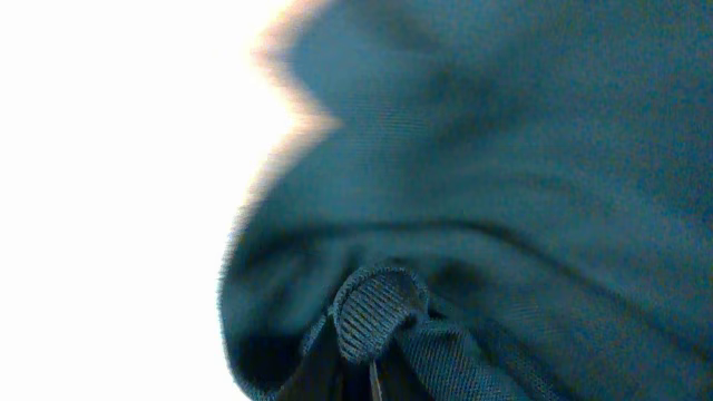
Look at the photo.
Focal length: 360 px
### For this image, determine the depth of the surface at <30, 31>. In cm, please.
The surface at <30, 31> sits about 16.4 centimeters away.

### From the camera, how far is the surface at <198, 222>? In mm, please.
Maybe 138 millimeters.

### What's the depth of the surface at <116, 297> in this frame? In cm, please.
About 13.6 centimeters from the camera.

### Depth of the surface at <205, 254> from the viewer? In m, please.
0.136 meters from the camera.

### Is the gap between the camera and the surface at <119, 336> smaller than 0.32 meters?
Yes.

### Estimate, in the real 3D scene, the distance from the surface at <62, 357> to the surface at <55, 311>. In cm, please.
I'd say 1.8 centimeters.

